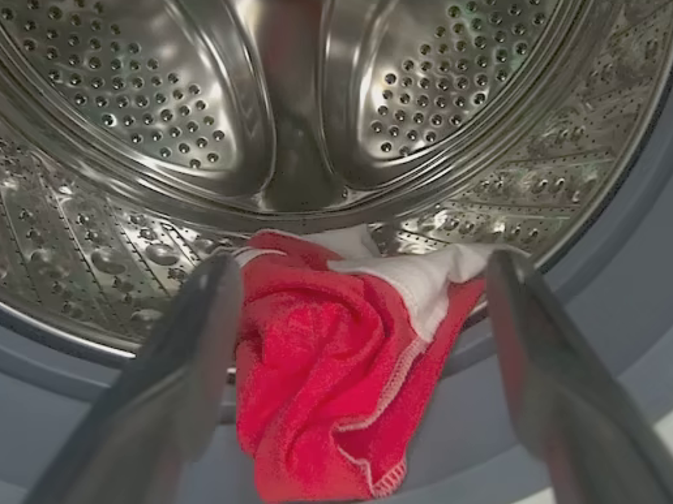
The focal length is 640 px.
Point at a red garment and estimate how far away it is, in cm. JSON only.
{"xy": [322, 391], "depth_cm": 21.0}
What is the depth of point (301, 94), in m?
0.491
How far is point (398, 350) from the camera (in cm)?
22.7
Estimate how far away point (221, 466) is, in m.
0.216
